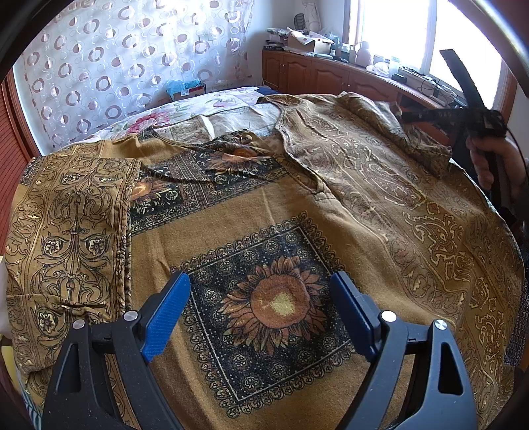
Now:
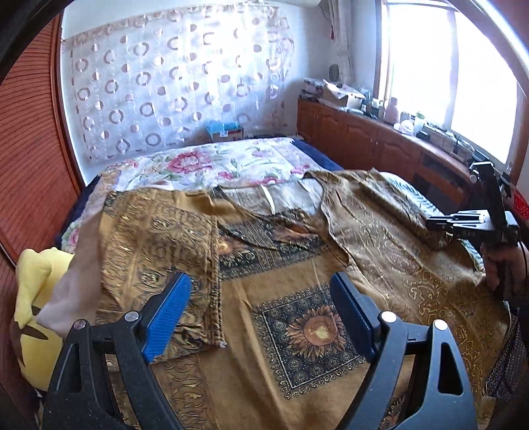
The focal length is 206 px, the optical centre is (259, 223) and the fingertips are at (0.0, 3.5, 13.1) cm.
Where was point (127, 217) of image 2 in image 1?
[40, 181]
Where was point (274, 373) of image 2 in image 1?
[206, 378]
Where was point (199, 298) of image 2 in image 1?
[103, 263]
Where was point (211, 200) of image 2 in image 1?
[137, 141]
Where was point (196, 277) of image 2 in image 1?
[102, 235]
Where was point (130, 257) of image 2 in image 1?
[36, 226]
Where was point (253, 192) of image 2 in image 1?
[189, 124]
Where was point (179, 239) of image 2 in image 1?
[84, 190]
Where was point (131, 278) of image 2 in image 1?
[32, 251]
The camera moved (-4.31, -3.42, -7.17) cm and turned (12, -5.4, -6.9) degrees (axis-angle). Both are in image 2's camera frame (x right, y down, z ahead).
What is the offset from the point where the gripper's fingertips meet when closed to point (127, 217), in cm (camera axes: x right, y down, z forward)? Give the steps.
Match in image 1: (40, 181)
Lens distortion: too large to triangulate
Estimated depth ≈ 20.8 cm
Right of the camera ≈ -15.7 cm
Down from the camera ≈ -0.7 cm
Offset = (right, down, depth) - fingertips = (-15.7, -0.7, 20.8) - (0.0, 3.5, 13.1) = (-15.7, -4.2, 7.7) cm
Would closing now pinch that exact spot? no
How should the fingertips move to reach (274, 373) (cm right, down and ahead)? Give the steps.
Match in image 1: (206, 378)
Lens distortion: too large to triangulate
Estimated depth ≈ 13.7 cm
Right of the camera ≈ 1.2 cm
Down from the camera ≈ 12.5 cm
Offset = (right, down, depth) - fingertips = (1.2, 12.5, 13.7) - (0.0, 3.5, 13.1) = (1.2, 9.0, 0.6) cm
Would closing now pinch that exact spot? no
